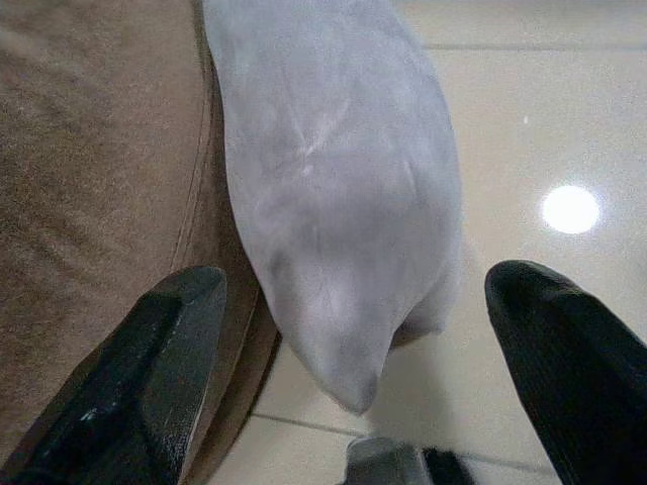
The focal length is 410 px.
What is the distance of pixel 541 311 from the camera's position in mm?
79

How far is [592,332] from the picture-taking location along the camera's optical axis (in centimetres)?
6.7

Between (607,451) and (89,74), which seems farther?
(89,74)

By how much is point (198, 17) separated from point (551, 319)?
10.54 inches

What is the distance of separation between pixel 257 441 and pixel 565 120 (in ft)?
1.89

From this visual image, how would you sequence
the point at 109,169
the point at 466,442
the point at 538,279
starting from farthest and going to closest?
the point at 466,442, the point at 109,169, the point at 538,279

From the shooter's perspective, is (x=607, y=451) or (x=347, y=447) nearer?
(x=607, y=451)

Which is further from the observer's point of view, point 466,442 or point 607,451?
point 466,442

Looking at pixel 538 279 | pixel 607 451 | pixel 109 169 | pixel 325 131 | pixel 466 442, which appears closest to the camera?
pixel 607 451

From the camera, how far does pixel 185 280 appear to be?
91 millimetres

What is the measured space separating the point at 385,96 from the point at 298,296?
0.327 feet

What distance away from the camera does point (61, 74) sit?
0.22m

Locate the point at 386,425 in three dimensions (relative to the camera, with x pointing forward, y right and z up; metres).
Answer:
(0.490, 0.071, -0.216)

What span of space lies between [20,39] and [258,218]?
15.6 centimetres

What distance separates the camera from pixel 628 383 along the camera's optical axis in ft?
0.20

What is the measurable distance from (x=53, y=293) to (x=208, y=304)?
0.15 meters

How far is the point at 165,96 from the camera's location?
23.9 centimetres

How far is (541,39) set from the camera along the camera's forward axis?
588mm

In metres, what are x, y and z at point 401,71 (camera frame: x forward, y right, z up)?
(0.199, 0.036, 0.083)

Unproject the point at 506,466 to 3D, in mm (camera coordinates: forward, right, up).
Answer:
(459, 200, -248)

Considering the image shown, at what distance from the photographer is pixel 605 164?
0.53 meters

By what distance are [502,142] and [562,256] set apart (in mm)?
168

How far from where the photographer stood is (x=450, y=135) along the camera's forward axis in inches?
8.67
